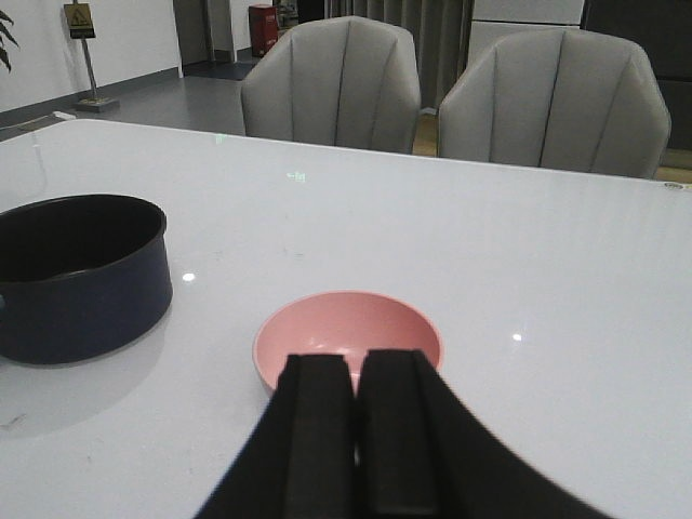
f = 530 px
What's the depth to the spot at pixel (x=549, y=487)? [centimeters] approximately 7 cm
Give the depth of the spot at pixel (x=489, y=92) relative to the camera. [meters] approximately 1.24 m
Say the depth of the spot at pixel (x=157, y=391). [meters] approximately 0.42 m
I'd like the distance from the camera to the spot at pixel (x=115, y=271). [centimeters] approximately 42 cm
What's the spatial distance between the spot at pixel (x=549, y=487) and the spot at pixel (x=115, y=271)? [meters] approximately 0.41 m
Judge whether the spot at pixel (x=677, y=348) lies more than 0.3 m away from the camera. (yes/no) yes
